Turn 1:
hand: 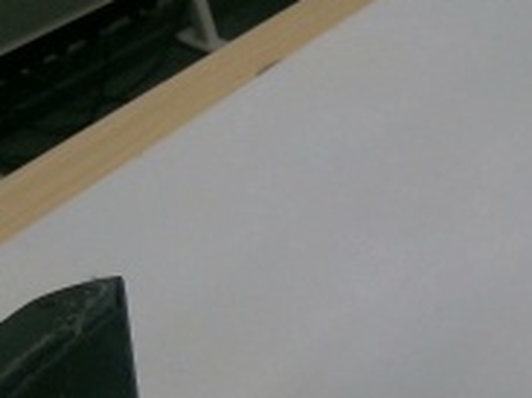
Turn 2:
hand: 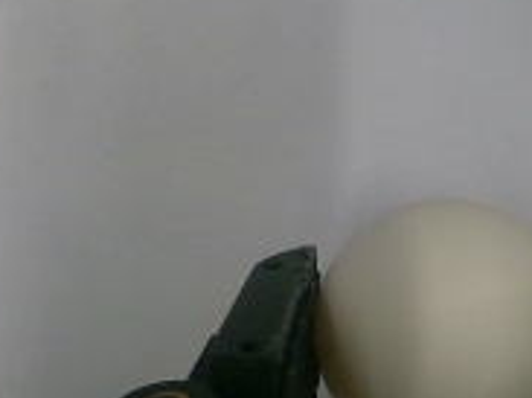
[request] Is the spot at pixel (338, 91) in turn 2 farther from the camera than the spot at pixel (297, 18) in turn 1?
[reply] no
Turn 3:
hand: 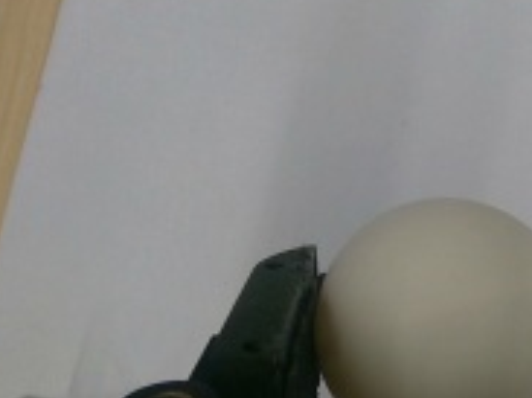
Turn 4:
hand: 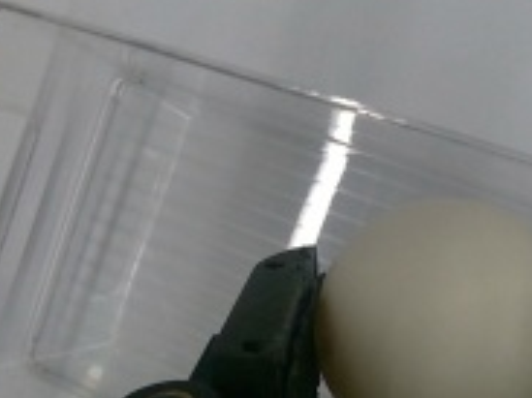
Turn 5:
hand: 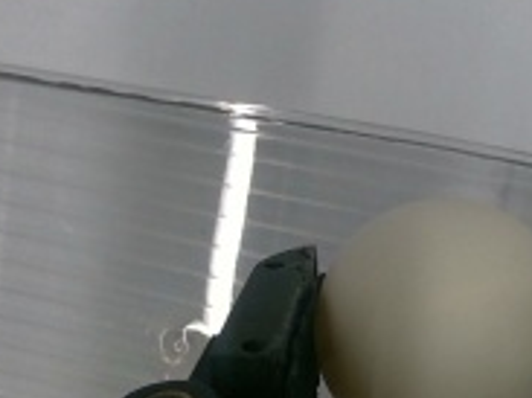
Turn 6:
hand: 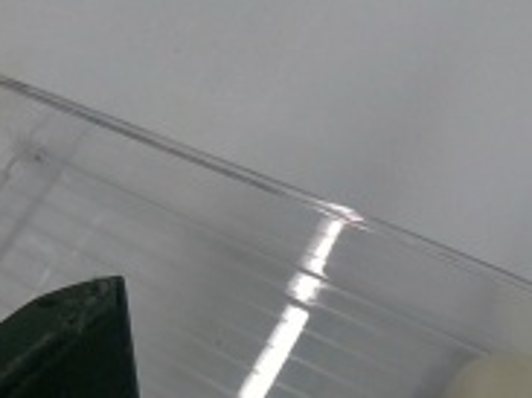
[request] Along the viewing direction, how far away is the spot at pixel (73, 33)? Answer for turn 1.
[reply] 218.2 centimetres
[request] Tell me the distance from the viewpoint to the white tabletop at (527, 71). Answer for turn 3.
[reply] 30.3 centimetres
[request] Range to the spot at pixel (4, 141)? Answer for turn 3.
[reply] 47.6 centimetres
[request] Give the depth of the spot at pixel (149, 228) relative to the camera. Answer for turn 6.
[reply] 26.7 centimetres
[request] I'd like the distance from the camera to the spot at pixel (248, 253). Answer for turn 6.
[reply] 24.8 centimetres
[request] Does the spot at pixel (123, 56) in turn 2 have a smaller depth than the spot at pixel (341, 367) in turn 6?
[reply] yes
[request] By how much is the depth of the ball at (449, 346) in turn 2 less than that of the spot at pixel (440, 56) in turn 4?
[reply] 19.8 centimetres
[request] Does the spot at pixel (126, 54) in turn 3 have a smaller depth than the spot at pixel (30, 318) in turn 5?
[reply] no
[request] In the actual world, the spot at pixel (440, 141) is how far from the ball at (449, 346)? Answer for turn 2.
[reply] 6.5 centimetres
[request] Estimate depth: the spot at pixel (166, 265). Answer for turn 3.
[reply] 37.7 centimetres
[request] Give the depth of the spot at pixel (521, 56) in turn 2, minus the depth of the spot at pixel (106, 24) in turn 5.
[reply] -10.8 centimetres
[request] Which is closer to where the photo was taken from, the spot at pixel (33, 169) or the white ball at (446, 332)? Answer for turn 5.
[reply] the white ball at (446, 332)
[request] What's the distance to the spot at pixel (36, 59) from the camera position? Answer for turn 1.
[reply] 213.8 centimetres
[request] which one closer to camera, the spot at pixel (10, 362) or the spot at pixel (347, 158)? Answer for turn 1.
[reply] the spot at pixel (10, 362)
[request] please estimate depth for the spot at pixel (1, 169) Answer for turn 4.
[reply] 35.8 centimetres
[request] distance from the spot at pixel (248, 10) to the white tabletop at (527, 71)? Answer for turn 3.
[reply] 16.8 centimetres
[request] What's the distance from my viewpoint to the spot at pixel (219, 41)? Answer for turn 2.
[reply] 14.3 centimetres
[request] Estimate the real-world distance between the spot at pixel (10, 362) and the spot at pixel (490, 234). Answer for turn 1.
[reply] 30.8 centimetres
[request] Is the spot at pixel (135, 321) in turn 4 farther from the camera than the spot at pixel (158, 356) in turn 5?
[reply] yes
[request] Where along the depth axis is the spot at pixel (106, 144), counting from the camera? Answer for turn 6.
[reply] 29.4 centimetres
